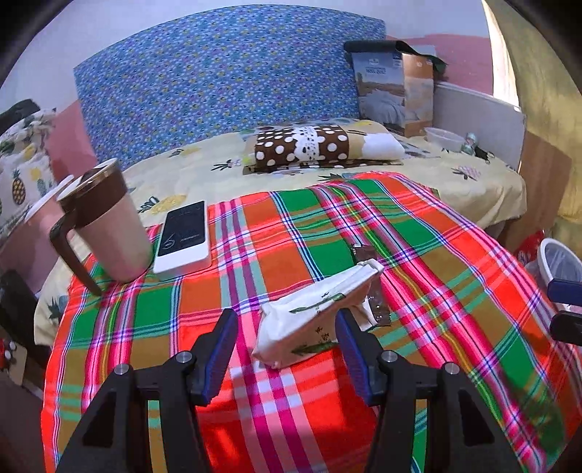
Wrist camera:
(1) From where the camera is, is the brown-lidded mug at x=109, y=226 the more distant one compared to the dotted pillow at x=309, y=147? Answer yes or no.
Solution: No.
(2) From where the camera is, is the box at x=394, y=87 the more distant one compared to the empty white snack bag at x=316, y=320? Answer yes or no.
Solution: Yes.
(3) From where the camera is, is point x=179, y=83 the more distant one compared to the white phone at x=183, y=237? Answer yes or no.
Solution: Yes.
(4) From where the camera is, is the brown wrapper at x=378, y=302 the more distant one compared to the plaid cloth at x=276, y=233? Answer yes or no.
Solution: No.
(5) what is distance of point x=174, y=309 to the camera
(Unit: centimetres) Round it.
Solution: Around 16 centimetres.
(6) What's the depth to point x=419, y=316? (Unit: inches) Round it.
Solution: I'd estimate 6 inches.
